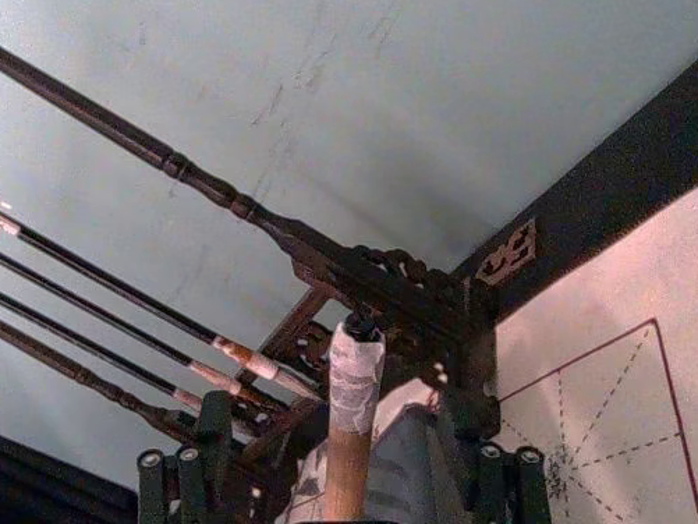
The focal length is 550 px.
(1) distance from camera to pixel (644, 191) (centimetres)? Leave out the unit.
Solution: 27.2
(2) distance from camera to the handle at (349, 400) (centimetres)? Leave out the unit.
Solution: 15.3
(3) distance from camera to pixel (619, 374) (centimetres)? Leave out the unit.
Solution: 22.9
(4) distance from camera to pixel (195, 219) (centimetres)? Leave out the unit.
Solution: 45.8
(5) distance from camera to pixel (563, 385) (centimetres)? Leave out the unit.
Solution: 25.4
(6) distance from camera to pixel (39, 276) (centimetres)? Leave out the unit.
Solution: 34.9
